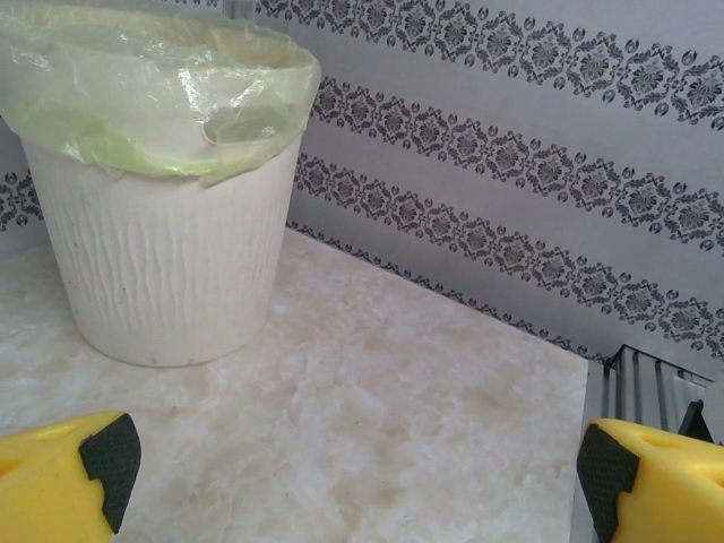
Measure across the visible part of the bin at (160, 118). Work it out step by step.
True size ≈ 21.0 cm
Edge pixels: (35, 182), (290, 186)
Size in the image = √((290 − 35)² + (186 − 182)²) = 255 px
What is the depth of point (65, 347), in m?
0.454
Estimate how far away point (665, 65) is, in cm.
49.8
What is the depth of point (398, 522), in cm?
36.6
